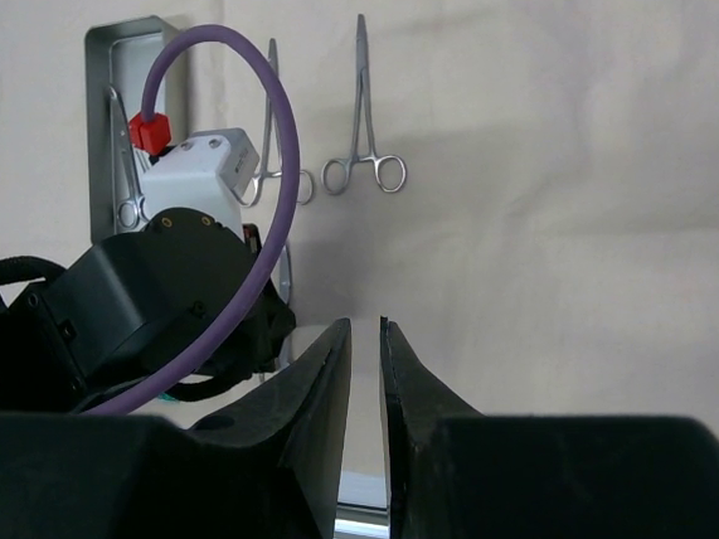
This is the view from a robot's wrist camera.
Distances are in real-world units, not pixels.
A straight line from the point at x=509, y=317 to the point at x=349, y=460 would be 0.177 meters long.
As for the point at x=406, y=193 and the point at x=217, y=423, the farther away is the point at x=406, y=193.
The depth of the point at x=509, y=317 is 0.359 meters.
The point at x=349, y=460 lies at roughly 0.409 meters from the camera.
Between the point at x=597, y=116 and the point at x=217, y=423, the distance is 0.340 meters.
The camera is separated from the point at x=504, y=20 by 0.350 meters.
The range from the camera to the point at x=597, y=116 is 0.331 meters.
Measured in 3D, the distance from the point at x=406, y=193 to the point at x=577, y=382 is 0.187 meters.
